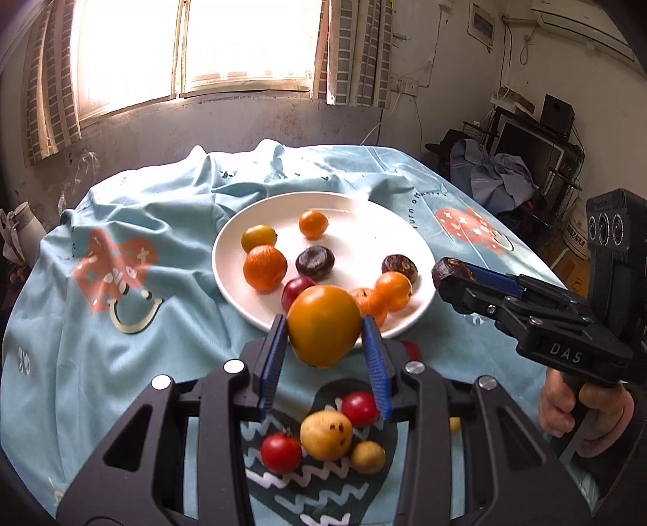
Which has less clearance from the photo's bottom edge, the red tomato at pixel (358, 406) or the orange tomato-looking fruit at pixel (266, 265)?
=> The red tomato.
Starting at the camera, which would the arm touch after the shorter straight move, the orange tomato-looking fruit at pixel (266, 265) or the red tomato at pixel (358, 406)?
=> The red tomato.
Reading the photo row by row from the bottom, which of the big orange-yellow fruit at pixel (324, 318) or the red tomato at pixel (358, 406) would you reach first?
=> The red tomato.
